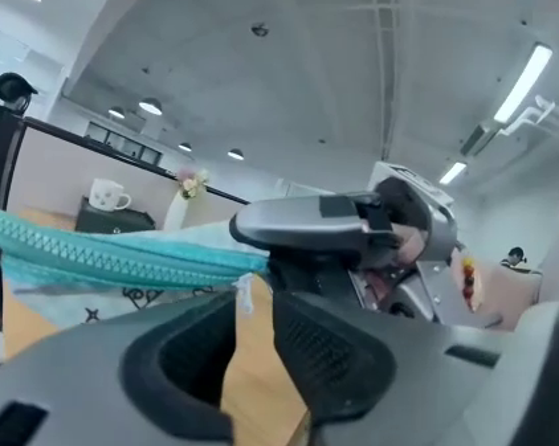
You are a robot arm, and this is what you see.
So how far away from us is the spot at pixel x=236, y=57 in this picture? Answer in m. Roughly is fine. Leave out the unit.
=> 2.6
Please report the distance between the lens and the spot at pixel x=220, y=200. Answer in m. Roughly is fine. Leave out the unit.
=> 1.1
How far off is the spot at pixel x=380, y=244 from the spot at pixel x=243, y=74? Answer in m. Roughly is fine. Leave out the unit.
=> 4.0
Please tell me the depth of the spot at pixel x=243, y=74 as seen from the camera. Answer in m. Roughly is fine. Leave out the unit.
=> 3.0
